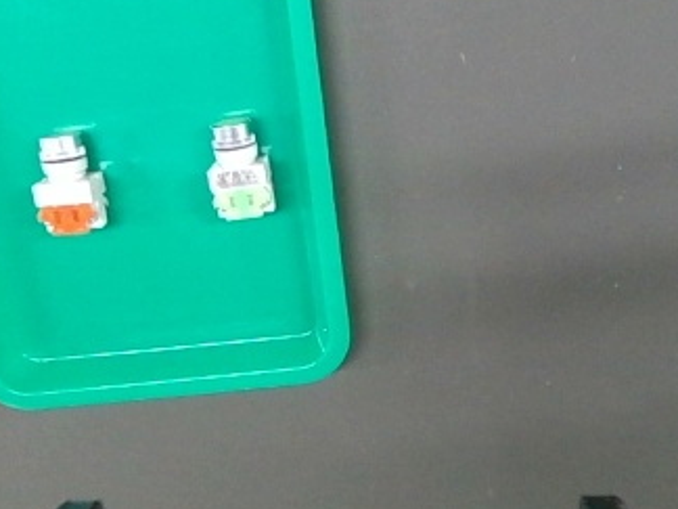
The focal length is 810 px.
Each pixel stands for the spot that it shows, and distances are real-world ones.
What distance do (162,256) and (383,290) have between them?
6.18 inches

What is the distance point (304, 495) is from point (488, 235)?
0.251 metres

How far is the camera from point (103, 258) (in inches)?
22.80

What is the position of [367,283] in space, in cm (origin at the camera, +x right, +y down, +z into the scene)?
(2.1, 2.1, 57.7)

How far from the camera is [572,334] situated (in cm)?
58.4

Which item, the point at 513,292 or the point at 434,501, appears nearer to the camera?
the point at 513,292

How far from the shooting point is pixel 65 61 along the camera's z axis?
1.756 ft

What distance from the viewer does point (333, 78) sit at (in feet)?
1.744

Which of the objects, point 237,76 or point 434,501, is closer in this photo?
point 237,76

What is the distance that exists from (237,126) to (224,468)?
0.269 metres

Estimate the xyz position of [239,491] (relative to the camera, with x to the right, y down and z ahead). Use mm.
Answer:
(-76, 183, 637)

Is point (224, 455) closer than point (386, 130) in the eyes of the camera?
No

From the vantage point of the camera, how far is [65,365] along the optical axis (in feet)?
1.968

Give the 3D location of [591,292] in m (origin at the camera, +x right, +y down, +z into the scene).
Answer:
(0.182, 0.027, 0.573)

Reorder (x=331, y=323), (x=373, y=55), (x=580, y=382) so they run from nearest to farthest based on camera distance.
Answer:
(x=373, y=55)
(x=331, y=323)
(x=580, y=382)

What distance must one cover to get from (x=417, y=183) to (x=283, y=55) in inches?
4.83

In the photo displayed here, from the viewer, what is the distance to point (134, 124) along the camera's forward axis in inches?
21.55

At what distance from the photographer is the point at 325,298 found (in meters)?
0.557

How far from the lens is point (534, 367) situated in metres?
0.595

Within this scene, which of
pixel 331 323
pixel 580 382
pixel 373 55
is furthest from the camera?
pixel 580 382

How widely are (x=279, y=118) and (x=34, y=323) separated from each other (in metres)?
0.233

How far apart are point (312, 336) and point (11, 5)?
0.293 m

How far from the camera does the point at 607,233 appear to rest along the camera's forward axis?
0.559 metres
